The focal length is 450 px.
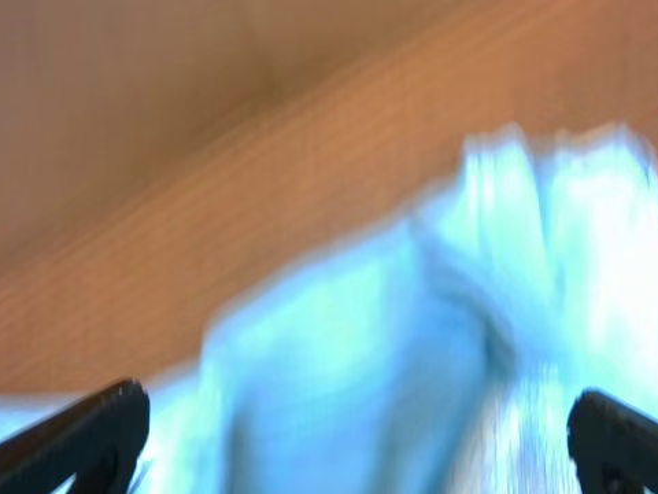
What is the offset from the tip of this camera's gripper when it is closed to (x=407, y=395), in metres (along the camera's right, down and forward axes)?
(0.026, 0.026, 0.084)

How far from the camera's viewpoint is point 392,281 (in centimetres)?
20.0

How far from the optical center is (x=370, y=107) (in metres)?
0.241

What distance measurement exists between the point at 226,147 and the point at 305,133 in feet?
0.140

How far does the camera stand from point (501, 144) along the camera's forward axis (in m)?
0.213

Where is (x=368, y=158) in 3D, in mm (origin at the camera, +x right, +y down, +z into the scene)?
(20, -45, 228)

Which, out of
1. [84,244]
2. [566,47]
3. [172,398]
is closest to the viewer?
[172,398]

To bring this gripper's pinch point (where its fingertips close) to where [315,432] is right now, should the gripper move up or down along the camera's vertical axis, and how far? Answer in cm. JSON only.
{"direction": "down", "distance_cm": 4.2}

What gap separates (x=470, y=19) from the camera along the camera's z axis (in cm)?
24.6

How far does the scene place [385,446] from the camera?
6.84 inches

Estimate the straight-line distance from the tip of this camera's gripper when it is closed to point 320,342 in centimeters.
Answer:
10.3

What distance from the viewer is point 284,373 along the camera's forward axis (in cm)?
19.5

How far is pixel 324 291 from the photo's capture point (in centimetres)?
20.6

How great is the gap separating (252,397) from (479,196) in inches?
5.37

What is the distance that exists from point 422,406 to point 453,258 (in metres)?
0.065

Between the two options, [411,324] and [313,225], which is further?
[313,225]

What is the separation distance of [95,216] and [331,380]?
0.510ft

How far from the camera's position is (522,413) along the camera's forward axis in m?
0.166

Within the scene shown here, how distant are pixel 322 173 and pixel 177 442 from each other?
0.464ft

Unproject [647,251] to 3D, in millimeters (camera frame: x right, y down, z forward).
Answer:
(134, 2, 176)

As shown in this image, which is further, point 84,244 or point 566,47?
point 84,244

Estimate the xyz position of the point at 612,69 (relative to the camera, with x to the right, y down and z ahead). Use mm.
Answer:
(143, -90, 214)

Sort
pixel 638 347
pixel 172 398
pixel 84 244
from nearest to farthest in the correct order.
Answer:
1. pixel 638 347
2. pixel 172 398
3. pixel 84 244

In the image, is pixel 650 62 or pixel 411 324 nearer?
pixel 411 324

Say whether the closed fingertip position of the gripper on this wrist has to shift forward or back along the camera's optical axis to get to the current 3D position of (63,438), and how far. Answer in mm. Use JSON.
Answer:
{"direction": "back", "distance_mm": 23}

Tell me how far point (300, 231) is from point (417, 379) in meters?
0.090

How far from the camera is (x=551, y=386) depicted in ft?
0.547
